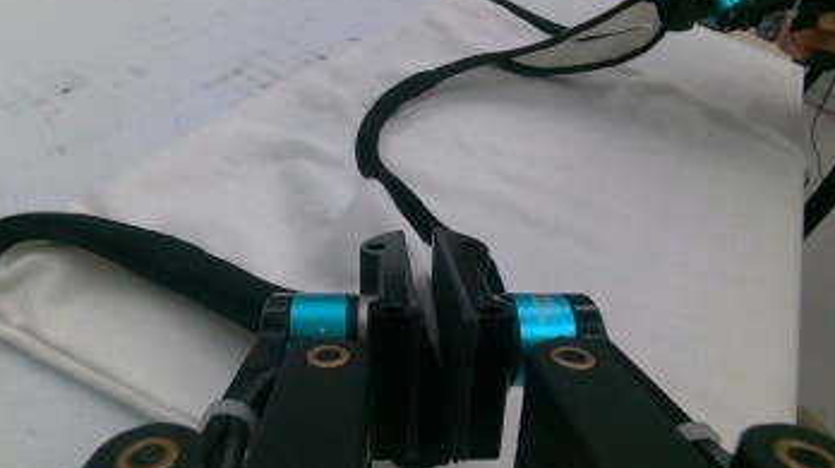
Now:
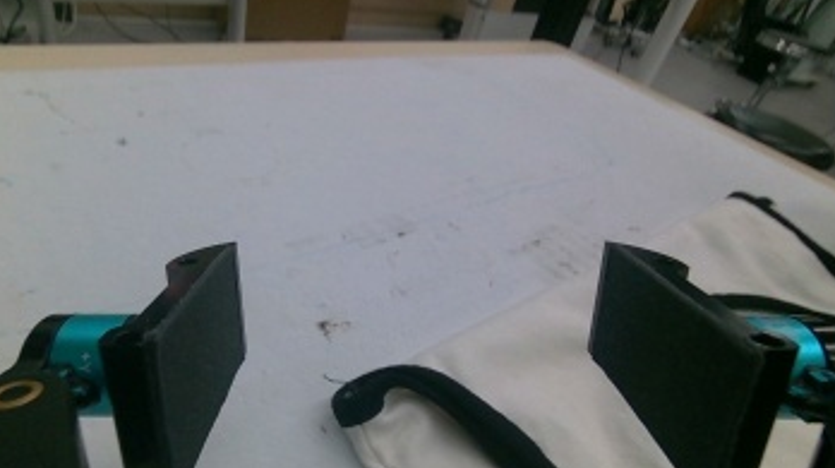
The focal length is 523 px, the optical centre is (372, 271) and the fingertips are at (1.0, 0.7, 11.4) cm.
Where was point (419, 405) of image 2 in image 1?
[52, 253]
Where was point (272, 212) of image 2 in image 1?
out of view
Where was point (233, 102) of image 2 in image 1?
out of view
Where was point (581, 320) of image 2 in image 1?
[265, 130]
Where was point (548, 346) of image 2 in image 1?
[224, 163]
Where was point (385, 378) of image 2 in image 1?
out of view
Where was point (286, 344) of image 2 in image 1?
out of view
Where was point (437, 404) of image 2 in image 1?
[77, 246]
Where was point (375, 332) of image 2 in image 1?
[20, 197]
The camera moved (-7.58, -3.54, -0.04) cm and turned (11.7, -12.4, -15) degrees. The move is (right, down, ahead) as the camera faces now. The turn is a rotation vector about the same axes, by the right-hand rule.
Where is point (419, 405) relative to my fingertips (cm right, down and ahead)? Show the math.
Same point in image 1: (52, 253)
Lens distortion: small
Without the rotation = (52, 253) rotated by (-11.7, 12.4, 15) degrees = (191, 295)
Parallax in x = 191 - 419 = -228 px
Pixels from centre = 191 - 372 = -181 px
Depth = (focal length * move right - pixels from centre * move ahead) / parallax = (523 * (-7.58) - (-181) * (-0.04)) / (-228) = (-3964.34 - 7.24) / (-228) = -3971.58 / (-228) = 17.4 cm
Right of the camera = (x - centre x) * depth / focal length = (419 - 372) * 17.4 / 523 = 1.6 cm
Down from the camera = (y - centre y) * depth / focal length = (405 - 271) * 17.4 / 523 = 4.5 cm
Offset = (right, down, depth) - fingertips = (1.6, 4.5, 17.4) - (1.0, 0.7, 11.4) = (0.6, 3.8, 6.0) cm
Between the fingers? no
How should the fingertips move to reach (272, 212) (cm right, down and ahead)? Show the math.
Same point in image 1: out of view, so can't triangulate
Depth ~ 24.9 cm
Right of the camera = (x - centre x) * depth / focal length = (272 - 372) * 24.9 / 523 = -4.8 cm
Down from the camera = (y - centre y) * depth / focal length = (212 - 271) * 24.9 / 523 = -2.8 cm
Offset = (right, down, depth) - fingertips = (-4.8, -2.8, 24.9) - (1.0, 0.7, 11.4) = (-5.8, -3.5, 13.5) cm
Between the fingers? no
